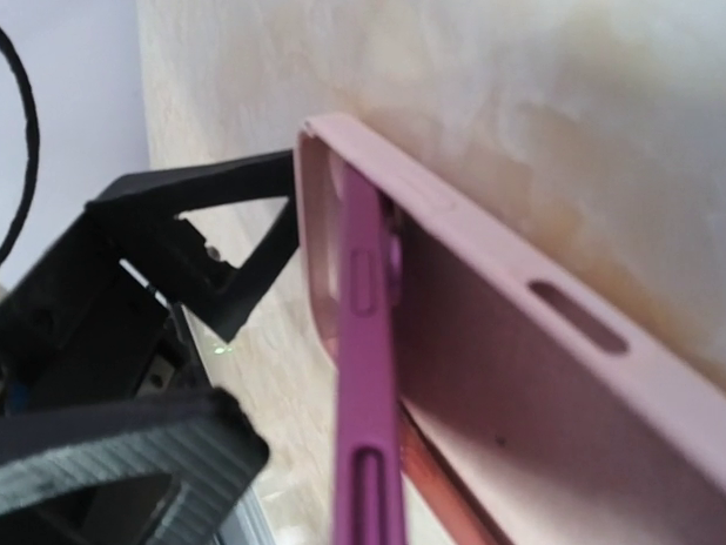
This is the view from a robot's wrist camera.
Which of these is closer to the viewer: the spot at pixel (619, 119) or the spot at pixel (224, 36)? -> That's the spot at pixel (619, 119).
camera-to-spot at pixel (204, 192) minus camera-to-spot at pixel (345, 173)? -> By about 4.7 centimetres.
Distance from the spot at pixel (619, 119) to the spot at pixel (75, 402)? -> The distance is about 15.1 centimetres.
The spot at pixel (122, 278) is how far from the camera? -> About 19.3 centimetres from the camera.
